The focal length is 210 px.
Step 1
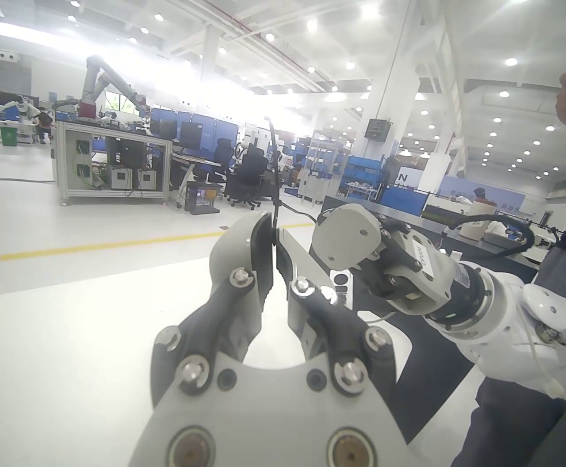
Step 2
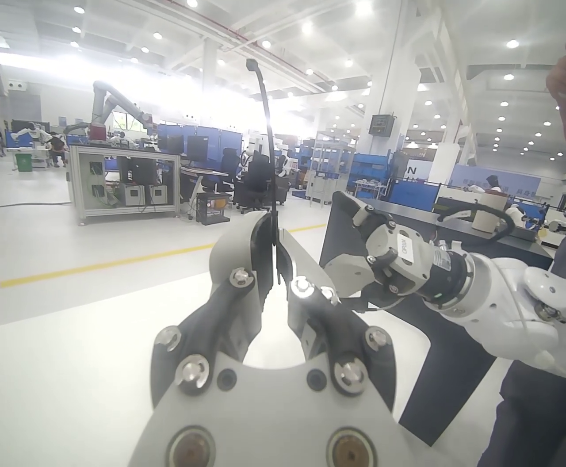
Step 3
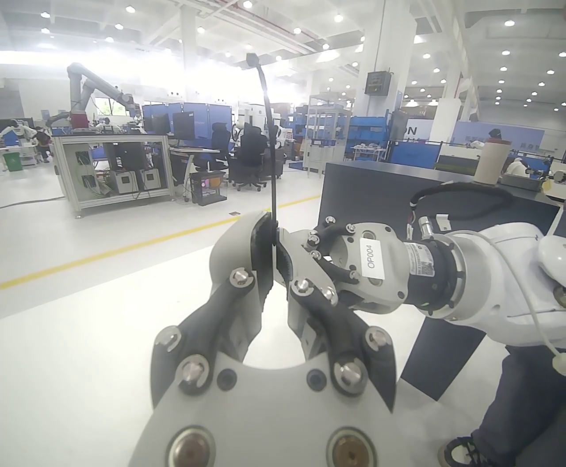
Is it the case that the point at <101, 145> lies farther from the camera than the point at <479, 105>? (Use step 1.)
no
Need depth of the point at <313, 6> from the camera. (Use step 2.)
The camera is 4.23 metres from the point at <313, 6>.
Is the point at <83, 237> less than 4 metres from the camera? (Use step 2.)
yes
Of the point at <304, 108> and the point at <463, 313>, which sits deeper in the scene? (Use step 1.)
I think the point at <304, 108>.
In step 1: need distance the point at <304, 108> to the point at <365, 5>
About 3.22 metres.
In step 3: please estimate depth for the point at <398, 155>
I'd estimate 6.02 metres.
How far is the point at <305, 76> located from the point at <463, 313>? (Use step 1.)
I get 9.32 metres.
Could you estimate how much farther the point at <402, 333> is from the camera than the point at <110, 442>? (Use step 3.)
The point at <402, 333> is 0.18 metres farther back.
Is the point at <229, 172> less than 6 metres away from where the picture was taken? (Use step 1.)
yes
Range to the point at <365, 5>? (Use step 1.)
Somewhere near 5.07 metres.
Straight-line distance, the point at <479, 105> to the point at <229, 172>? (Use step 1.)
Straight line: 8.82 metres.
